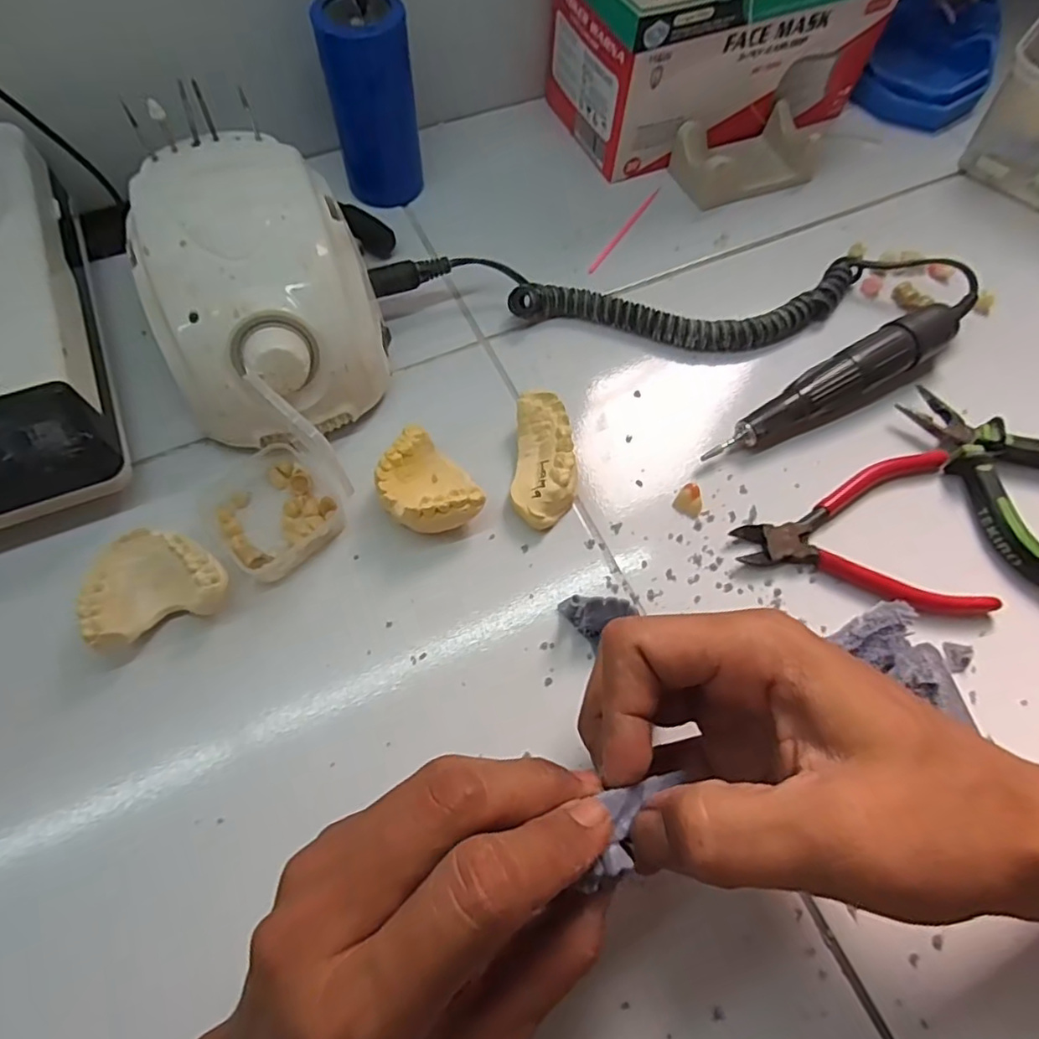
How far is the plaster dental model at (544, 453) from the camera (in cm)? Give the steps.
Edges: (551, 392), (540, 532)
Physical size across the view ≈ 7.2 cm
Size in pixels = √((551 - 540)² + (532 - 392)²) = 140 px
Focal length ≈ 620 px
Depth = focal length × physical size / size in pixels = 620 × 7.2 / 140 = 31.9 cm
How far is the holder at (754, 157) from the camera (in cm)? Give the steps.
Edges: (671, 174), (813, 136)
Physical size across the view ≈ 10.0 cm
Size in pixels = √((813 - 671)² + (174 - 136)²) = 147 px
Depth = focal length × physical size / size in pixels = 620 × 10.0 / 147 = 42.2 cm
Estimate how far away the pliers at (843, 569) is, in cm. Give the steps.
Edges: (730, 533), (1001, 607)
Physical size across the view ≈ 14.3 cm
Size in pixels = √((1001 - 730)² + (607 - 533)²) = 281 px
Depth = focal length × physical size / size in pixels = 620 × 14.3 / 281 = 31.6 cm
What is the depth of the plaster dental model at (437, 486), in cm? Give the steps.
Edges: (387, 449), (463, 526)
Physical size across the view ≈ 5.4 cm
Size in pixels = √((463 - 387)² + (526 - 449)²) = 108 px
Depth = focal length × physical size / size in pixels = 620 × 5.4 / 108 = 31.0 cm
